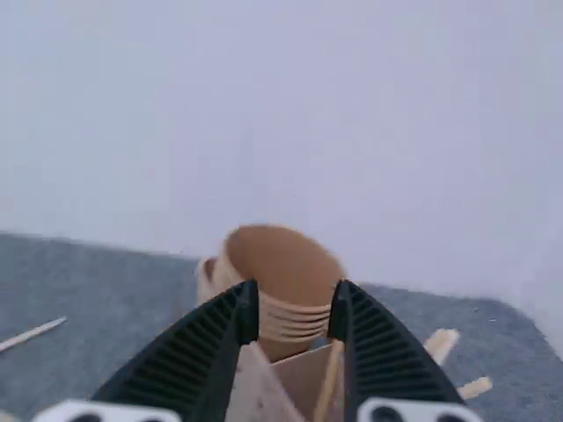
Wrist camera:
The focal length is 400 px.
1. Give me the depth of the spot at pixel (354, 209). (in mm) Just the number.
518
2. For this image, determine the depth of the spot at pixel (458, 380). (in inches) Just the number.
17.3
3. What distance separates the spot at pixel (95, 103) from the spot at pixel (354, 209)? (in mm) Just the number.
324
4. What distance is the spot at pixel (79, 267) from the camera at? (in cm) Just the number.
44.5
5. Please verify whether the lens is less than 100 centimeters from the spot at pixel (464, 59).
Yep.
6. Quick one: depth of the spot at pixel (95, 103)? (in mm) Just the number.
411
